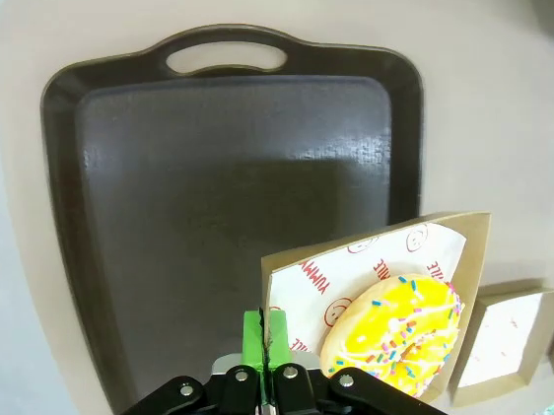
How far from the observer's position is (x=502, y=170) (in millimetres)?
291

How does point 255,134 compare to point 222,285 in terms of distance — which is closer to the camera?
point 255,134

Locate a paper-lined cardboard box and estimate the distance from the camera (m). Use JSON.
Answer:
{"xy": [373, 262], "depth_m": 0.160}

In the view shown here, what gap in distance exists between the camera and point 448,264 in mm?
178

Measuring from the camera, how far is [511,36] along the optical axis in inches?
10.20

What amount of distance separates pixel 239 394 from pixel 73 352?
31.1 cm

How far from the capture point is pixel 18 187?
0.262 metres

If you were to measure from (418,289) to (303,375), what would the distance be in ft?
0.289

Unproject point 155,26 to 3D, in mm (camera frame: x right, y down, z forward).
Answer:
(-93, -142, 242)

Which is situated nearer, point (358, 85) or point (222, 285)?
point (358, 85)

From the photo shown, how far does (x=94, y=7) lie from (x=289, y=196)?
0.226m

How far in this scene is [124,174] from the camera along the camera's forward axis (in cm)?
26.7

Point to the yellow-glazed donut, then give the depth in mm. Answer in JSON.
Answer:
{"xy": [402, 330], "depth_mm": 160}

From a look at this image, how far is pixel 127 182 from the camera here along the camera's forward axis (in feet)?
0.881

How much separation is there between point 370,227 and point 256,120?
0.126 meters

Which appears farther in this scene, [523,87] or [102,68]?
[523,87]

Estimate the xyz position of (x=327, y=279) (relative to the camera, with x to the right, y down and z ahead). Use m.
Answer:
(0.023, 0.032, 0.155)

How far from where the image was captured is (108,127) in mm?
256

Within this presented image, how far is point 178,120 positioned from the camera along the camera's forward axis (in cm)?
26.0
